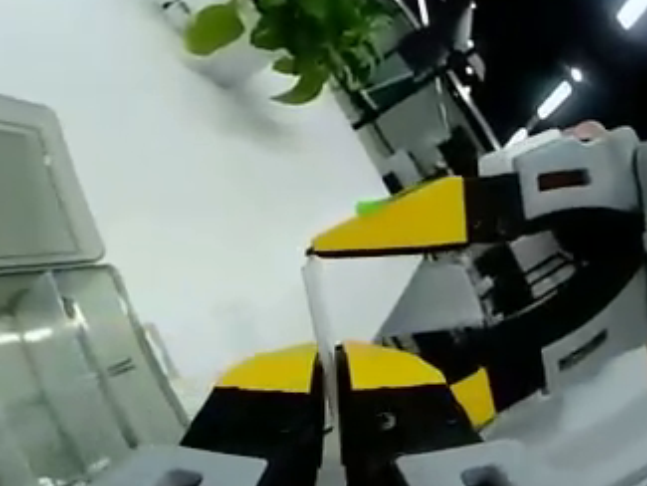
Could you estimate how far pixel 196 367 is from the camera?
1.025 feet

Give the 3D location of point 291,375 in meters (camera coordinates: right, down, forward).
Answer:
(-0.007, 0.031, 0.094)

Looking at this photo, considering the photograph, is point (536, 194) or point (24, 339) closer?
point (536, 194)

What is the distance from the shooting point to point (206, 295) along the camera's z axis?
371 mm

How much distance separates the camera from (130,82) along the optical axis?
39.9 cm

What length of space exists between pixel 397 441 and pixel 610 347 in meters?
0.117

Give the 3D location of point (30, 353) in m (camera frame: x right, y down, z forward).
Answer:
(-0.161, 0.071, 0.189)

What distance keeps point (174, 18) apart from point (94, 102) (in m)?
0.341

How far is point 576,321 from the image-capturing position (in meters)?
0.133

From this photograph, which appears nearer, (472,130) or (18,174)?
(18,174)

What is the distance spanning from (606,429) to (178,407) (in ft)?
7.720

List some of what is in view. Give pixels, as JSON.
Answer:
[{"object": "clear divider", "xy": [317, 305]}]

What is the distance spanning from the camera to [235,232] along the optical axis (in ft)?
1.571

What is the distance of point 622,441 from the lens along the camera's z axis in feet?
5.059

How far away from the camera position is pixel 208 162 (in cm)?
49.4

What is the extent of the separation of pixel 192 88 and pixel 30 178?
1.224 feet

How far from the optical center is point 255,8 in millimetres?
529

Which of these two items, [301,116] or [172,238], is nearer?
[172,238]
